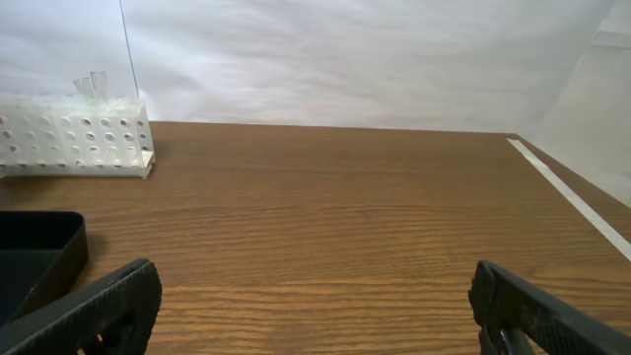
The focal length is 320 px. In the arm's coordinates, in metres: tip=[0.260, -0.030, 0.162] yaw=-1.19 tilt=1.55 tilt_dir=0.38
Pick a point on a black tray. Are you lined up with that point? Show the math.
Black tray: at (42, 236)
Going straight down, the gripper lands: below the picture
Error right in the picture ≈ -0.250 m
Error up in the picture ≈ 0.163 m
Picture right, in the arm's axes = (cos(yaw), sin(yaw)) = (cos(-1.19), sin(-1.19)) = (0.372, -0.928)
Picture up, in the arm's axes = (-sin(yaw), cos(yaw)) = (0.928, 0.372)
Move = error right * picture right + error up * picture up = -0.250 * (0.372, -0.928) + 0.163 * (0.928, 0.372) = (0.058, 0.293) m
New position = tip + move = (0.260, -0.030) + (0.058, 0.293) = (0.318, 0.263) m
Distance to move = sqrt(0.058^2 + 0.293^2) = 0.299 m
Lined up (within 0.02 m)? 0.299 >= 0.02, so no
